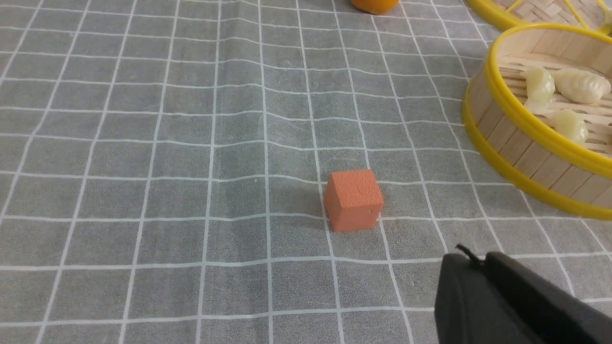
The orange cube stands 33 millimeters high.
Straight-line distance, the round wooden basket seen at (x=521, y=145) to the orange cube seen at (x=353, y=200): 172 millimeters.
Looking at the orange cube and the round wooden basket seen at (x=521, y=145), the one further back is the round wooden basket.
